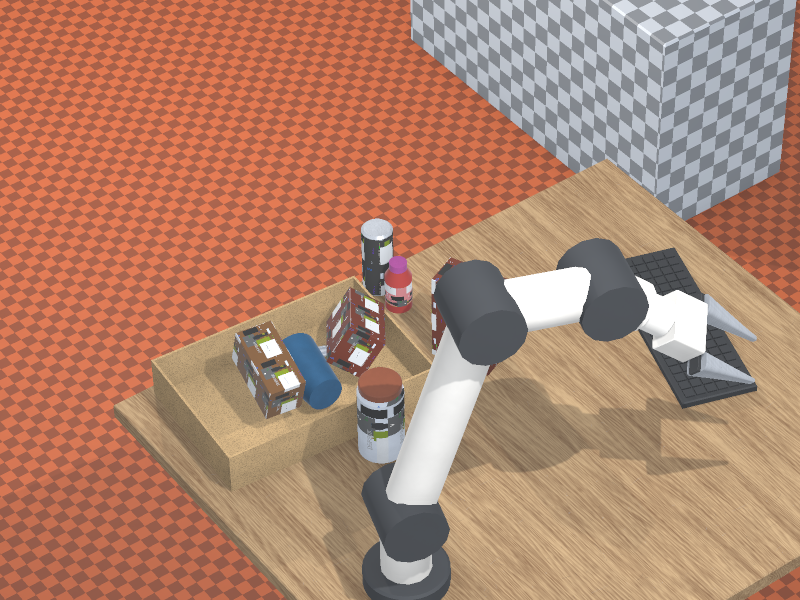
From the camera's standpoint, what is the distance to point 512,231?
4.930 metres

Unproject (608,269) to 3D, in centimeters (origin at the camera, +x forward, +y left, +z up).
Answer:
(406.7, -29.7, 4.3)

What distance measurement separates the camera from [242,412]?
15.123 ft

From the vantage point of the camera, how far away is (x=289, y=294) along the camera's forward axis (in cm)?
578.4

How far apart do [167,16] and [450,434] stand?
2588 mm

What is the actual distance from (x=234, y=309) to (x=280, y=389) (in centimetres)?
127.5

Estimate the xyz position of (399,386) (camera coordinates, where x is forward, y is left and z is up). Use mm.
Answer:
(4438, 1, -134)

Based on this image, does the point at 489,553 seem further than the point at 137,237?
No

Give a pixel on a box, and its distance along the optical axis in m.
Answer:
(268, 369), 4.511 m

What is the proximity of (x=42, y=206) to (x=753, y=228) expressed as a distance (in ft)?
4.870

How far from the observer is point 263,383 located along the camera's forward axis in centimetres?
449.8

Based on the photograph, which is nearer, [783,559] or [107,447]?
[783,559]

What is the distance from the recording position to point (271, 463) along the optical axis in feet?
14.749

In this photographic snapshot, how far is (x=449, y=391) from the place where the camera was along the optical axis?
4.053 meters

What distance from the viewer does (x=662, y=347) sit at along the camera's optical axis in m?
4.163

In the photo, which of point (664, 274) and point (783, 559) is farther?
point (664, 274)

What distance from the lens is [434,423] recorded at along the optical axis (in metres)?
4.091

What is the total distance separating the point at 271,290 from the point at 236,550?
0.711 meters

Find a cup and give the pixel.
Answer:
(313,371)
